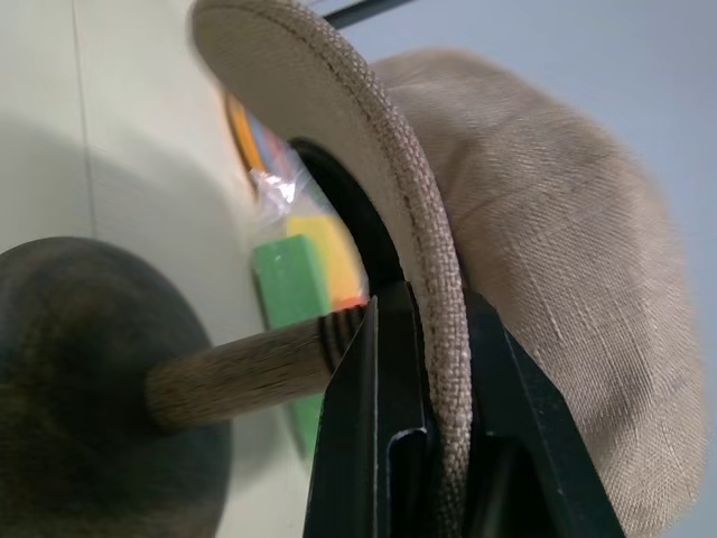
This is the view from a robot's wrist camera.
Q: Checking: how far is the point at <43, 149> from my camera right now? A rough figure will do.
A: roughly 7 in
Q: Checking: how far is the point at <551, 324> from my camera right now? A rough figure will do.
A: roughly 4 in
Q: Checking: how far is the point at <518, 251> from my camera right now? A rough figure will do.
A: roughly 4 in
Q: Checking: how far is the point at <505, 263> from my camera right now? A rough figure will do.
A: roughly 4 in
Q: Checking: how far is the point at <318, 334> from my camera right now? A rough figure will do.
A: roughly 6 in
